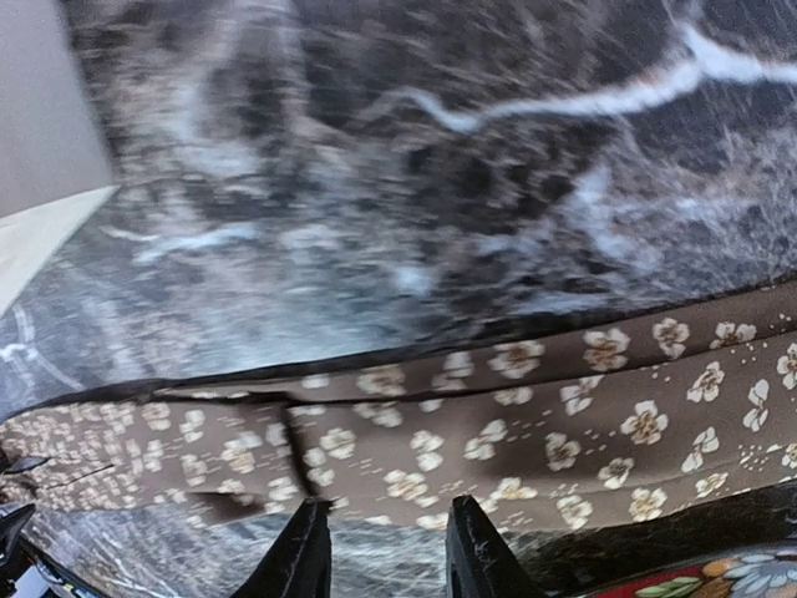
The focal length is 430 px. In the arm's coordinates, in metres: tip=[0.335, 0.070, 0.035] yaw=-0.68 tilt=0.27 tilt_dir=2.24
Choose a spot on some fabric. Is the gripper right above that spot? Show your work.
Fabric: at (645, 417)
Spot straight below the gripper: (404, 472)
Offset right in the picture: about 0.057 m
Offset up in the picture: about 0.027 m
Picture right, in the arm's axes = (cos(yaw), sin(yaw)) = (cos(-0.68), sin(-0.68)) = (0.778, -0.629)
Picture up, in the arm's axes = (-sin(yaw), cos(yaw)) = (0.629, 0.778)
Move = offset right * picture right + offset up * picture up = 0.057 * (0.778, -0.629) + 0.027 * (0.629, 0.778) = (0.061, -0.015) m
Goal = tip + move = (0.335, 0.070) + (0.061, -0.015) = (0.396, 0.055) m
Length of the move = sqrt(0.061^2 + (-0.015)^2) = 0.063 m
Lined up (within 0.02 m)? 0.063 >= 0.02, so no
